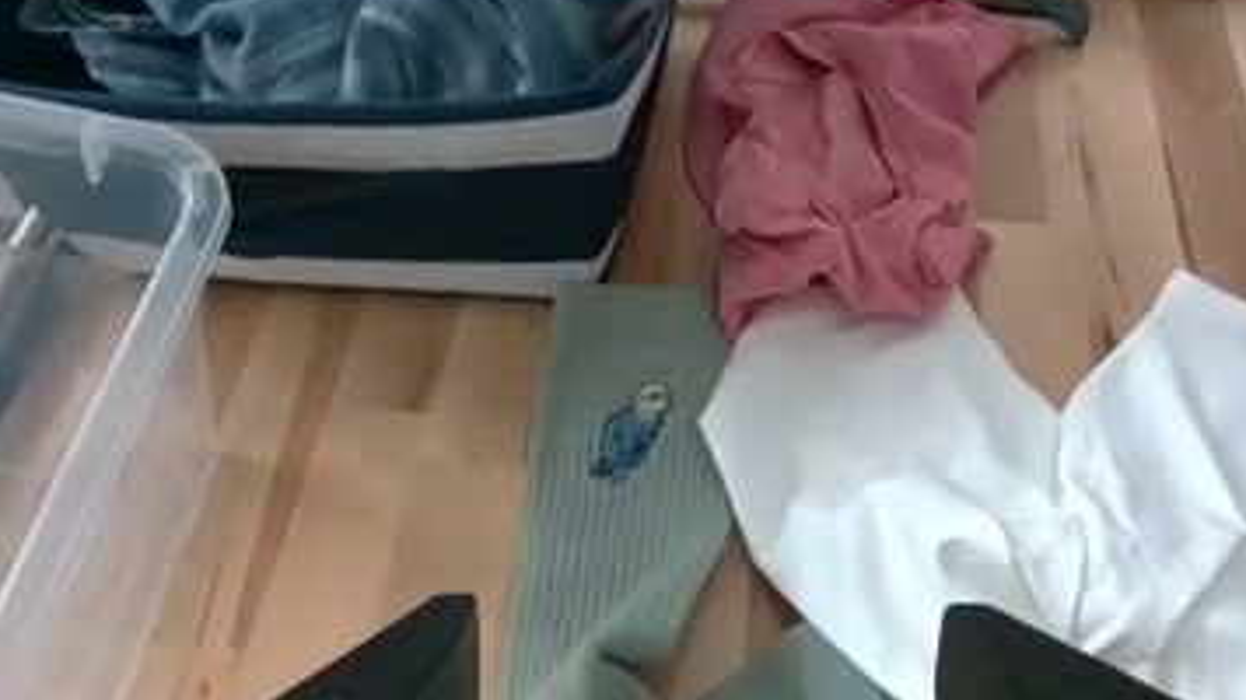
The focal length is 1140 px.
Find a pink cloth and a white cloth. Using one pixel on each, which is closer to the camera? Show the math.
Pink cloth: pixel (841, 78), depth ≈ 54.7 cm
White cloth: pixel (1223, 523), depth ≈ 40.8 cm
Depths: 40.8 < 54.7
Closer: white cloth
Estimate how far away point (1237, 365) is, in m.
0.460
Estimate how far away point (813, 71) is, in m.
0.549
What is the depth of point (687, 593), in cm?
41.6
